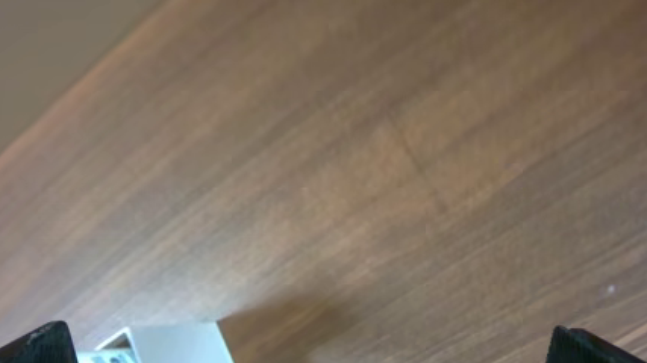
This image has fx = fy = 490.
If I'm looking through this camera, how far away is the surface at (547, 150)? I need it in millimetres. Answer in a sentence. Answer: The depth of the surface at (547, 150) is 347 mm.
Next, the distance between the surface at (511, 345) and the surface at (28, 214). I need it in millimetres. Answer in a sentence. Answer: The vector from the surface at (511, 345) to the surface at (28, 214) has a length of 515 mm.
Compare the surface at (591, 82) with the surface at (28, 214): which one is closer to the camera? Answer in a sentence. Answer: Looking at the surface at (591, 82) and the surface at (28, 214), the camera sits closer to the surface at (591, 82).
Compare the surface at (511, 345) with the surface at (229, 103): which one is closer to the camera? Answer in a sentence. Answer: Between the surface at (511, 345) and the surface at (229, 103), the one that comes first in depth is the surface at (511, 345).
Estimate the camera's range to the surface at (553, 139). I need it in millimetres. Answer in a sentence. Answer: The distance from the camera to the surface at (553, 139) comes out to 347 mm.
What is the distance between the camera and the surface at (302, 124)? I need it in millimetres. Answer in a sentence. Answer: The distance from the camera to the surface at (302, 124) is 433 mm.
How far apart are the surface at (591, 82) and the surface at (547, 150) in real space, point to point? I need it in millimetres. Answer in a sentence. Answer: From the surface at (591, 82) to the surface at (547, 150) it is 58 mm.
